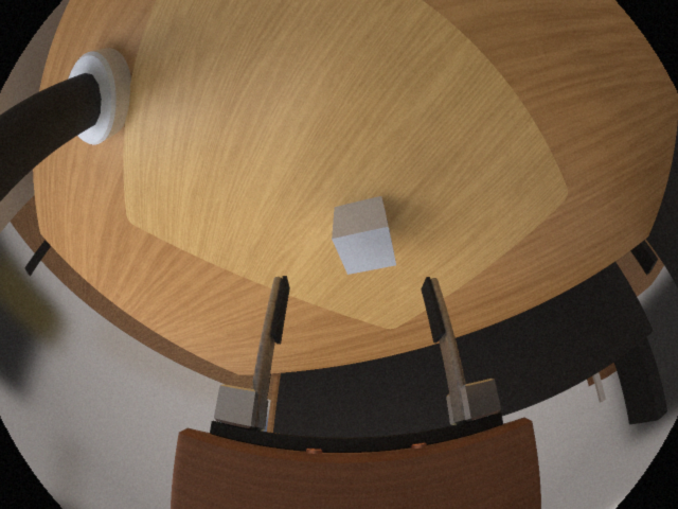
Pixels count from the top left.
What depth does the camera see the block at column 362, row 235 at? Tell me briefly. Maybe 0.16 m.
does the surface at column 274, row 234 sit closer to the lens than the surface at column 408, row 38 does
Write 1 for yes and 0 for no. 0
Give the depth of the surface at column 269, row 168 relative to the camera. Tell me briefly. 0.16 m or so.
the depth at the surface at column 459, row 276? Tell me briefly. Roughly 0.25 m.
Which one's nearer, the surface at column 225, row 349 or the surface at column 519, row 198? Tell me briefly. The surface at column 519, row 198, it seems.
camera to the surface at column 457, row 290 distance pls
Tell me briefly. 0.27 m.
Find the real distance, not the image one, between the surface at column 274, row 234 and the block at column 362, row 235. Tell me briefly. I'd say 0.09 m.
Work out how far the surface at column 408, row 38 is from the surface at column 459, row 276. Tell me briefly. Approximately 0.24 m.
